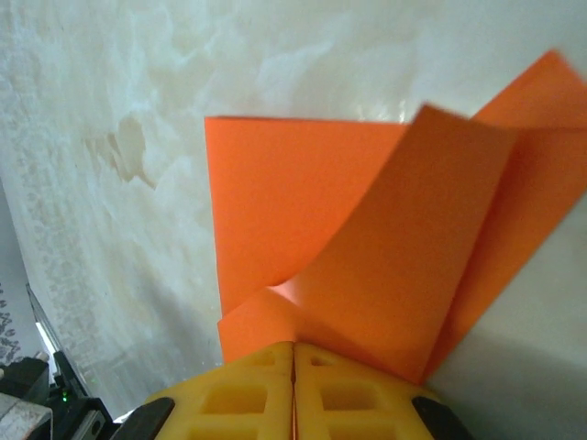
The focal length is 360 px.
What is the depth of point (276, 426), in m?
0.056
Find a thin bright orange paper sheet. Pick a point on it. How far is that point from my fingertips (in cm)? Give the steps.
Where the fingertips would meet: pixel (296, 360), depth ≈ 9.3 cm
Thin bright orange paper sheet: pixel (388, 231), depth ≈ 6.6 cm
Forward = object depth - fingertip depth = 6.6 - 9.3 = -2.7 cm
Right of the fingertips ≈ 1.7 cm
Down from the fingertips ≈ -3.4 cm
Distance = √(forward² + right² + down²) = √((-2.7)² + 1.7² + (-3.4)²) = 4.7 cm
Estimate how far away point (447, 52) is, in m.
0.052
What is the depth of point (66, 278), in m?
0.324
